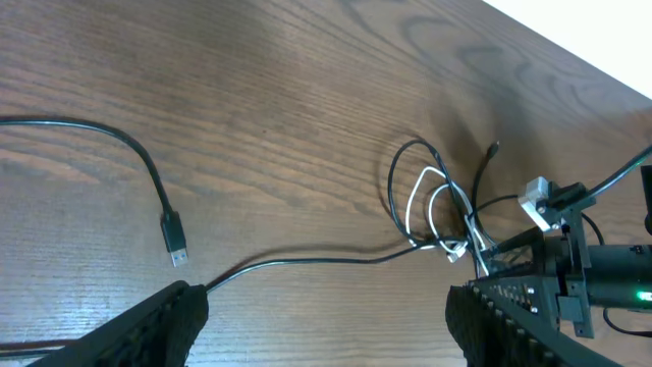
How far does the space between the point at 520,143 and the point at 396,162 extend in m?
0.260

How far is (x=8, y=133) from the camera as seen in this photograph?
0.787 ft

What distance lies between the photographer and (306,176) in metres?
0.349

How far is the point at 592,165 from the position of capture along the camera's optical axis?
2.088ft

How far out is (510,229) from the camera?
1.652ft

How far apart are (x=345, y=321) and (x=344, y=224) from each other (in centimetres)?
10.5

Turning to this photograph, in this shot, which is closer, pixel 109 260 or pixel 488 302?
pixel 488 302

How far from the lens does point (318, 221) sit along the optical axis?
352mm

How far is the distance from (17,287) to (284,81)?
0.911 ft

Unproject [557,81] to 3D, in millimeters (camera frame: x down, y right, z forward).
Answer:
(-188, 419, 598)

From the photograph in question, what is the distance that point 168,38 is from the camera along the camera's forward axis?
0.295m

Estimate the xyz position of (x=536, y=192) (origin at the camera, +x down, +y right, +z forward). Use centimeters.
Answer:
(0.7, 18.8, 29.7)

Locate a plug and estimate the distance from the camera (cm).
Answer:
(175, 245), 28.3 cm

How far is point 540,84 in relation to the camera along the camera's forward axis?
1.873 ft

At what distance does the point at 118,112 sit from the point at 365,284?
0.295 metres

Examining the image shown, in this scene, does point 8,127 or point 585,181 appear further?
point 585,181

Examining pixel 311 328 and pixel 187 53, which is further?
pixel 311 328

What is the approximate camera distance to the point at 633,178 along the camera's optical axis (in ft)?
2.341
